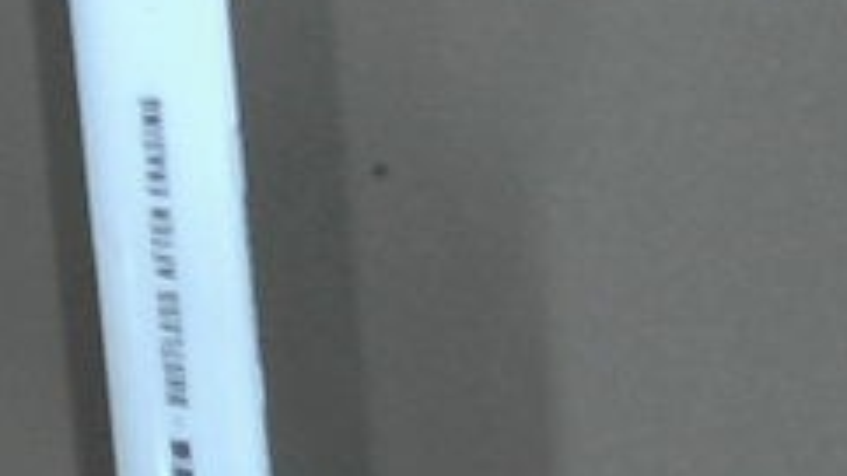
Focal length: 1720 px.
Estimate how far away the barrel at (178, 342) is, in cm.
16.6
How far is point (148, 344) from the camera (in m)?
0.165
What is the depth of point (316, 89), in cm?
18.3
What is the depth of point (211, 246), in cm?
16.4
